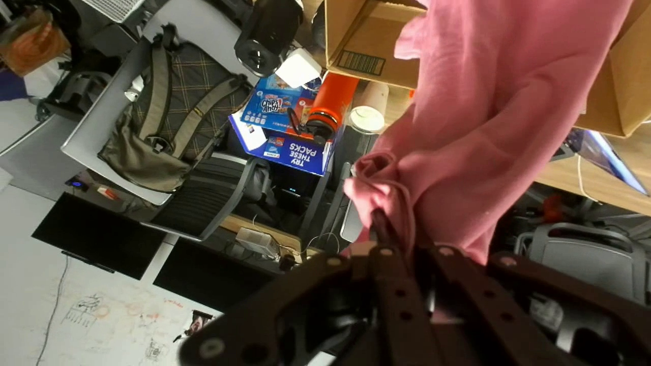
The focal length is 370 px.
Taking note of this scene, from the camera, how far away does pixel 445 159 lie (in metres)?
0.157

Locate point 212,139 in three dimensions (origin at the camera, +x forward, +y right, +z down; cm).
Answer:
(162.5, -49.8, -20.1)

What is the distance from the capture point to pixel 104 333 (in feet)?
8.931

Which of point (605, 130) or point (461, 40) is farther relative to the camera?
point (605, 130)

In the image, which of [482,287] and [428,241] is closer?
[482,287]

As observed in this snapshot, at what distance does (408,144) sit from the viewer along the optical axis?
17.4 cm

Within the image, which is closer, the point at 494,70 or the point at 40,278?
the point at 494,70

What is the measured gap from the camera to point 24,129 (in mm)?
3090

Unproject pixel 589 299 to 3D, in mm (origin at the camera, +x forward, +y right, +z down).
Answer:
(102, 72, 31)

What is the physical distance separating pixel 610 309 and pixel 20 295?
11.778 ft

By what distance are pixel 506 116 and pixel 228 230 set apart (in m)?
2.746

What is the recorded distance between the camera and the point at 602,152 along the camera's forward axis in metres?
0.774

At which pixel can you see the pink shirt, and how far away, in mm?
[487, 117], 172 mm

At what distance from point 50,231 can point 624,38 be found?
135.28 inches

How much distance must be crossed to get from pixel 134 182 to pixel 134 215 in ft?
5.356

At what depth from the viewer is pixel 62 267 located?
281.4 cm

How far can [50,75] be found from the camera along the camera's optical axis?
2.777 m

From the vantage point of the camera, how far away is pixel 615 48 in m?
0.610
